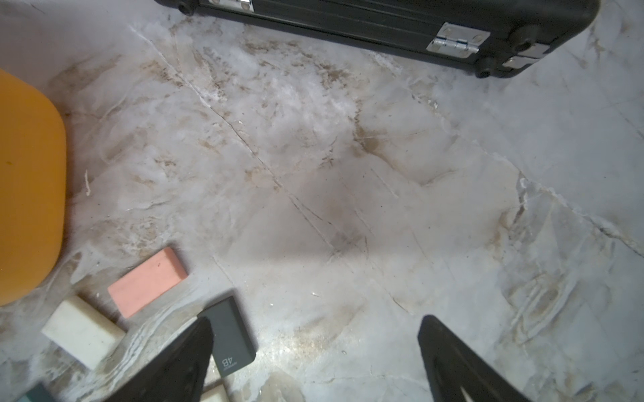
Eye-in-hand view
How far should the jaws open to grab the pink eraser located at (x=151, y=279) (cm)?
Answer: 2.4 centimetres
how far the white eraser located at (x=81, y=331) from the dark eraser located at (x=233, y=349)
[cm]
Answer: 10.1 centimetres
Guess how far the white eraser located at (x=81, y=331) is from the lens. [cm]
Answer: 15.2 centimetres
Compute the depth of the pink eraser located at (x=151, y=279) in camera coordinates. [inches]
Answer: 6.2 inches
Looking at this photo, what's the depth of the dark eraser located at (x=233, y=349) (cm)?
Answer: 15.7 centimetres
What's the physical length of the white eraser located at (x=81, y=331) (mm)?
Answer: 46 millimetres
